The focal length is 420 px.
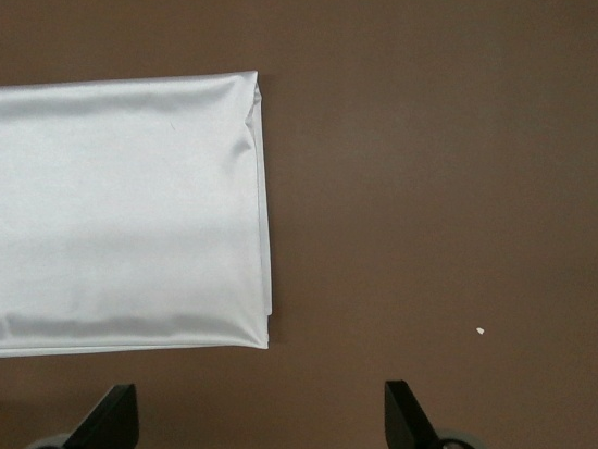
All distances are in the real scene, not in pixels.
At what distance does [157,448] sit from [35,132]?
0.455 meters

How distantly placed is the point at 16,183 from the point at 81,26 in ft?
0.710

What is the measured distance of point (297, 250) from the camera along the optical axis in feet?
1.808

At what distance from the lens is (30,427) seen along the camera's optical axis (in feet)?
1.863

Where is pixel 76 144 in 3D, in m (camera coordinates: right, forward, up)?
(-0.285, 0.532, 0.103)

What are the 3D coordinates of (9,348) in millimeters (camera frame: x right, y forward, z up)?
(-388, 546, -166)

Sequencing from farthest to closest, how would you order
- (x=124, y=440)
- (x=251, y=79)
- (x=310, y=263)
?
(x=310, y=263)
(x=251, y=79)
(x=124, y=440)

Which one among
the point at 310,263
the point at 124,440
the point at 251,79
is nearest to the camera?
the point at 124,440

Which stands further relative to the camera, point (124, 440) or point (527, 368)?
point (527, 368)

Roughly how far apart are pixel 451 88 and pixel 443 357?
0.352 meters

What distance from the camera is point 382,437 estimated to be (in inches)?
22.62

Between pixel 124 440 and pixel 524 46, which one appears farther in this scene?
pixel 524 46

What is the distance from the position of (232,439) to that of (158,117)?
0.444 metres

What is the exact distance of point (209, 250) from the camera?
0.543 m

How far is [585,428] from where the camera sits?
577mm

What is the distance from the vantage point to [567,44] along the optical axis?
533mm

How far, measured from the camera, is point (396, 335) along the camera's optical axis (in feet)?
1.845

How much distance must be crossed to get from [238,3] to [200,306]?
0.385 meters

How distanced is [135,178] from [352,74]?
1.007 feet

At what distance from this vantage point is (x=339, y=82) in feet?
1.751

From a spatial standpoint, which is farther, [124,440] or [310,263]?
[310,263]

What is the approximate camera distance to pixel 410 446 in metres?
0.115

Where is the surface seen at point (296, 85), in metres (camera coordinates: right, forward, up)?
(-0.004, 0.534, 0.175)
